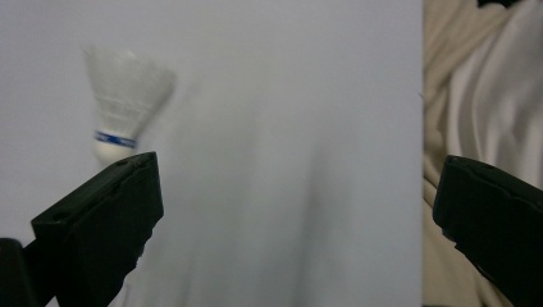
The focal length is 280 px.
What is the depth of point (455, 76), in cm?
26.2
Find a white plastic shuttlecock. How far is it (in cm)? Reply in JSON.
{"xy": [132, 82], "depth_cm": 18.8}
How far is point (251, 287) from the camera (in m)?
0.18
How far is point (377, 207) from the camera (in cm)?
19.4
